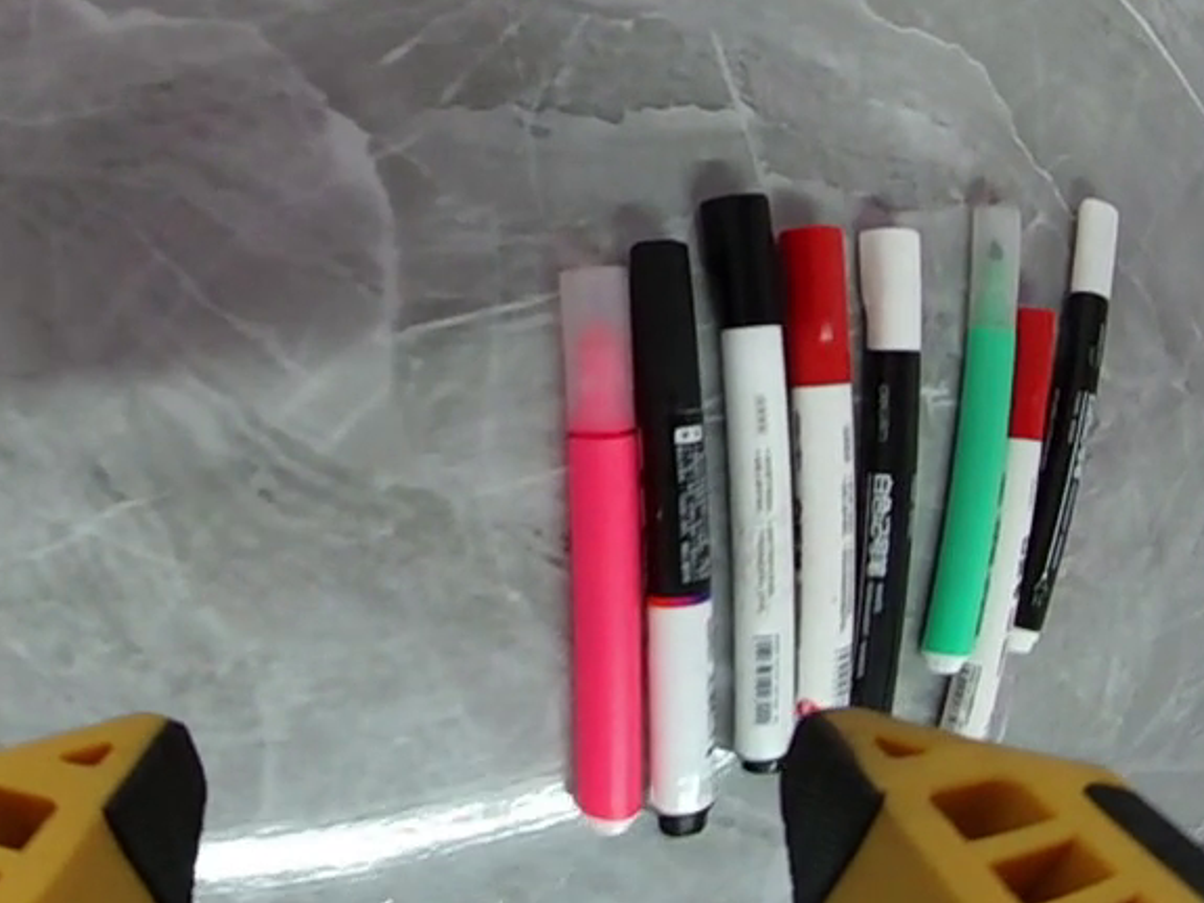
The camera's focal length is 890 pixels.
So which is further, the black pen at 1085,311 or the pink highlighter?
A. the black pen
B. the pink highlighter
A.
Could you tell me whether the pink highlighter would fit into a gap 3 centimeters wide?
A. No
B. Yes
B.
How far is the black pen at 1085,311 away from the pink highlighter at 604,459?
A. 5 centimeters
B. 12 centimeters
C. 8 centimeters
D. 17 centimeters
D.
